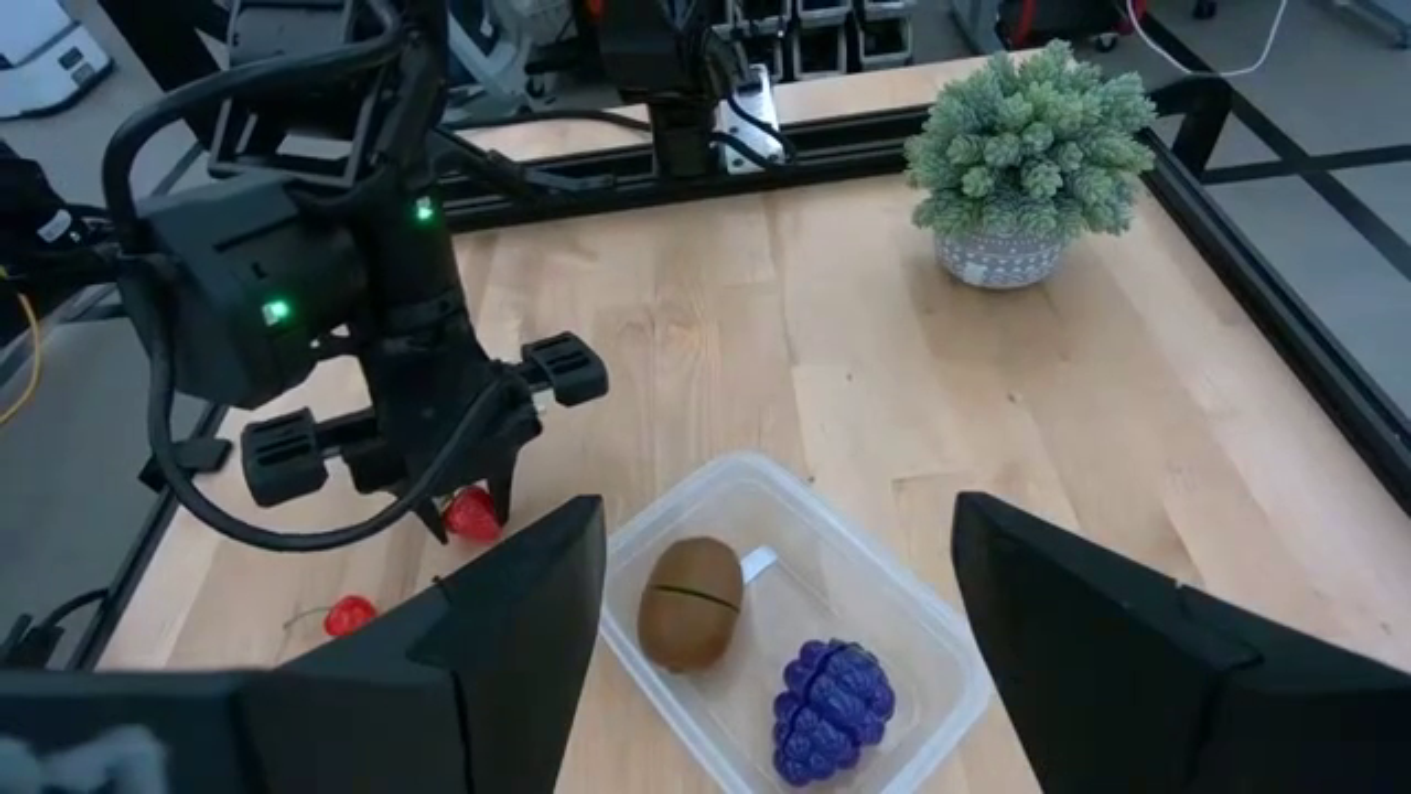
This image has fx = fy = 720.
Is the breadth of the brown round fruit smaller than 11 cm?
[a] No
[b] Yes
b
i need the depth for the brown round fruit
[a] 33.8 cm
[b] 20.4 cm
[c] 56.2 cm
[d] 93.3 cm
a
